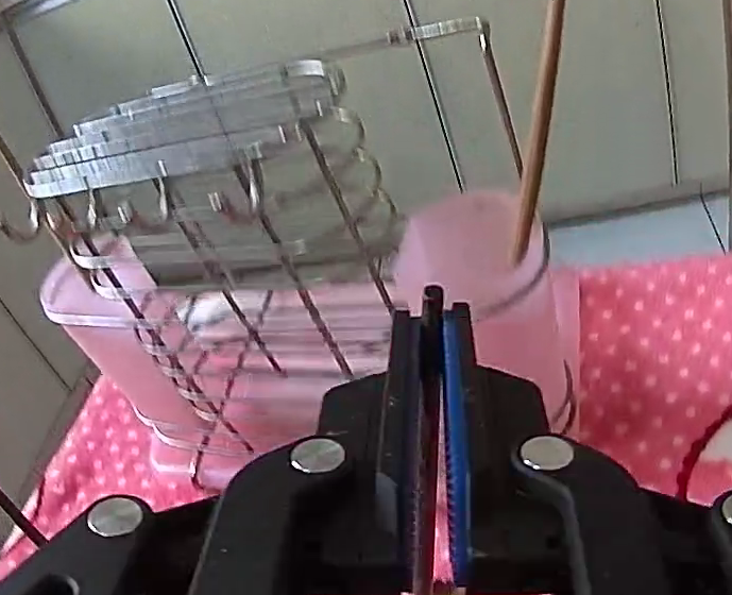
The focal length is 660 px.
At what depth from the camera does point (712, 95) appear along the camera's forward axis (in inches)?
38.08

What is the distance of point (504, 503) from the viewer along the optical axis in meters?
0.080

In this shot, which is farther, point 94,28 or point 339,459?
point 94,28

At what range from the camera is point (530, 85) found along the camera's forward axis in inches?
40.09

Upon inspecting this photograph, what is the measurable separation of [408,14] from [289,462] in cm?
99.9

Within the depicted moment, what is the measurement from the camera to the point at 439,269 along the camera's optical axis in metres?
0.249

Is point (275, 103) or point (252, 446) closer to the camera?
point (275, 103)

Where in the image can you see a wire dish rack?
(223,179)

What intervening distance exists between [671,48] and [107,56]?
101.2cm

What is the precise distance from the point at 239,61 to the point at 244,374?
803 mm

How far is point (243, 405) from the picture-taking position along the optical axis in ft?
1.337

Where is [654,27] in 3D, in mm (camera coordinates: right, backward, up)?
(462, -905, 419)

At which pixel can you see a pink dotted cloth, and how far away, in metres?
(701, 340), 0.358 metres

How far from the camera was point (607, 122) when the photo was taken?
1.045 metres

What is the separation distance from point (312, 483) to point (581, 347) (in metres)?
0.346

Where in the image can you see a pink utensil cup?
[499,298]

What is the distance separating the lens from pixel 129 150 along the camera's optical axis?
0.242 metres

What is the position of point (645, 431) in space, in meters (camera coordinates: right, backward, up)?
(0.154, -0.342, -0.082)

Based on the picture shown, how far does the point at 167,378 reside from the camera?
0.367 meters

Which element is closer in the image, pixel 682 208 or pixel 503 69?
pixel 503 69
